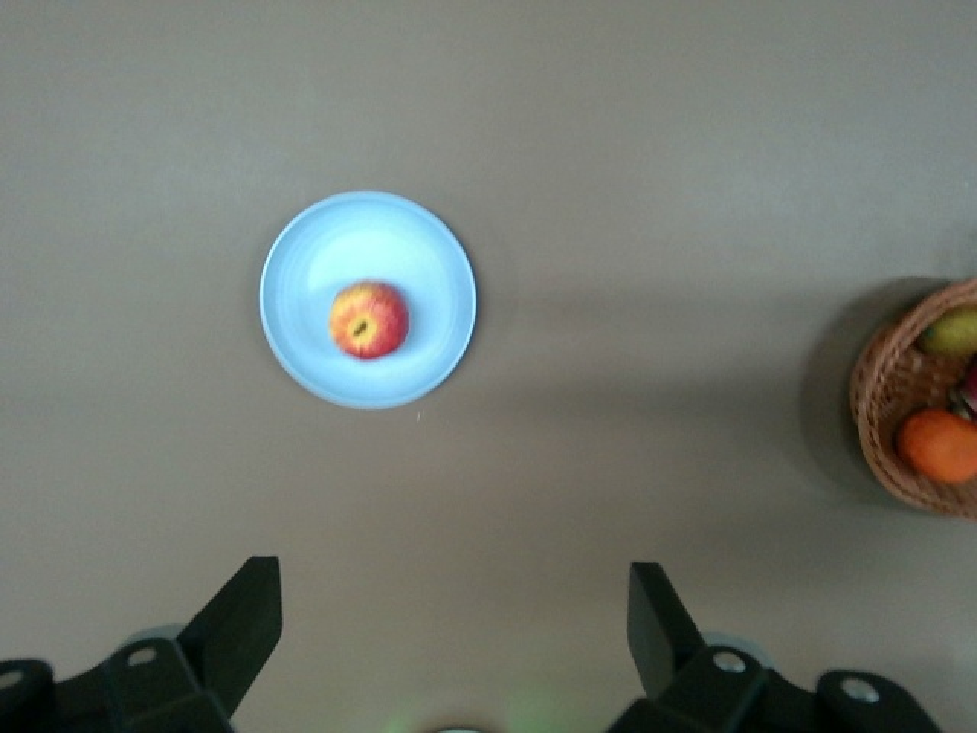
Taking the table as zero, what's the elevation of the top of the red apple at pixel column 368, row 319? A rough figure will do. about 6 centimeters
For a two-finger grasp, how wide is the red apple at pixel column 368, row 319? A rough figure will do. about 7 centimeters
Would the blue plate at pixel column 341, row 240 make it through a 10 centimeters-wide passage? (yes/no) no
